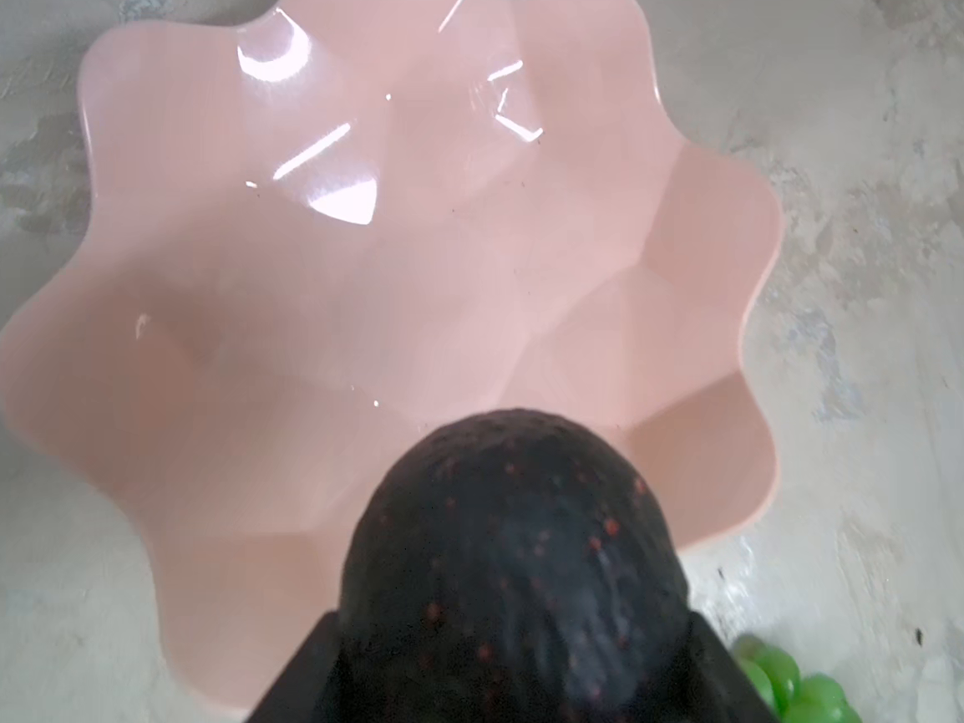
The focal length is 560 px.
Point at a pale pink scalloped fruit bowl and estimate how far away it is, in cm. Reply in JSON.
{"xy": [415, 225], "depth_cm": 24.4}
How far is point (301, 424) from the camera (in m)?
0.211
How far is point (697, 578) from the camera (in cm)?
24.7
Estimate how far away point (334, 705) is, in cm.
7.3
